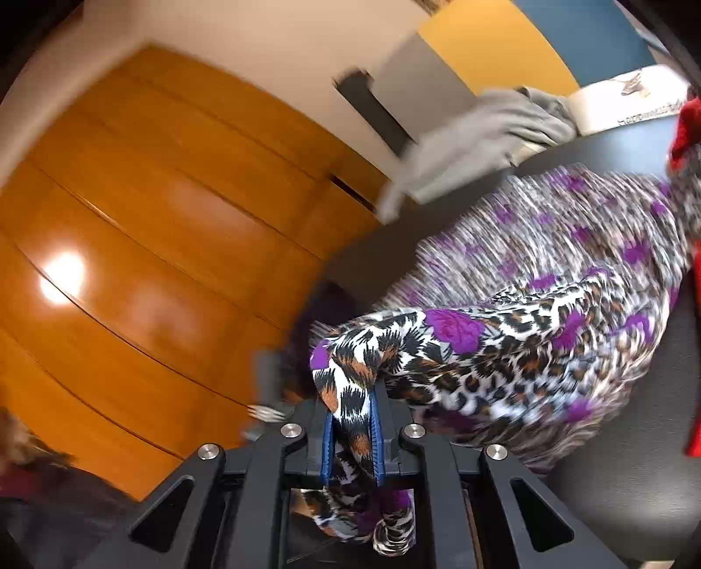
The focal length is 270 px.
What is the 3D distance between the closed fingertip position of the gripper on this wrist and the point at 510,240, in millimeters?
347

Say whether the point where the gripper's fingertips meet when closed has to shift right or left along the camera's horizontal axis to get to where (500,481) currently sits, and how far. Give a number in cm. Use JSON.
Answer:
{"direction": "right", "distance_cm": 3.9}

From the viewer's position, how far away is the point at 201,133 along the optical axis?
102.7 cm

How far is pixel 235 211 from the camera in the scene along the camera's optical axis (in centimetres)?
110.3

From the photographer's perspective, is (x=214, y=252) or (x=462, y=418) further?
(x=214, y=252)

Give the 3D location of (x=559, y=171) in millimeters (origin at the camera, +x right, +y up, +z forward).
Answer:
(352, 219, 312)

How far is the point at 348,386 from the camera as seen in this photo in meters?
0.094

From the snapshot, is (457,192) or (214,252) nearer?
(457,192)

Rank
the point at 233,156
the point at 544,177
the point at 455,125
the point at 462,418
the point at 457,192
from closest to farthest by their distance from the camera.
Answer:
the point at 462,418
the point at 544,177
the point at 457,192
the point at 455,125
the point at 233,156

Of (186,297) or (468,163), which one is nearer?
(468,163)

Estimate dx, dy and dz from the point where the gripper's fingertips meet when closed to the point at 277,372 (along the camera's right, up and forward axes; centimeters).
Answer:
(-8.6, -4.8, 18.5)

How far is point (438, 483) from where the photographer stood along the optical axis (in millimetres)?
54

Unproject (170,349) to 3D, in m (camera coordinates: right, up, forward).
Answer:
(-0.704, -0.188, 0.902)

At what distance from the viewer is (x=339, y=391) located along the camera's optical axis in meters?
0.093

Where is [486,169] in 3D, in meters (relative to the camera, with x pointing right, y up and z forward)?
(0.402, 0.390, 0.652)

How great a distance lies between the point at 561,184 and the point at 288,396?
1.660 ft

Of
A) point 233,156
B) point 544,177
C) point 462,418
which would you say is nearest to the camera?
point 462,418

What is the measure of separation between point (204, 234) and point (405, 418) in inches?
46.65

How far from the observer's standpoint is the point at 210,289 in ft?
3.338

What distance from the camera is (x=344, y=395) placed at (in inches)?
3.62

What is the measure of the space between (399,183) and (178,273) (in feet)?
3.149

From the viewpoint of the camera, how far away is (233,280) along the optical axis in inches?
42.44

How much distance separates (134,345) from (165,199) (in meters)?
0.637

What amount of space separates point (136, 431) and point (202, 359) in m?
0.455

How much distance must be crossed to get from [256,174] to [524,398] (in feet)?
4.478

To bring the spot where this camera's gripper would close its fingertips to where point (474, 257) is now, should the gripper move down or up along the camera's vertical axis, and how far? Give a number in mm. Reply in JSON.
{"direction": "up", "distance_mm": 107}

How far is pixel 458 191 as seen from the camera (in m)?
0.521
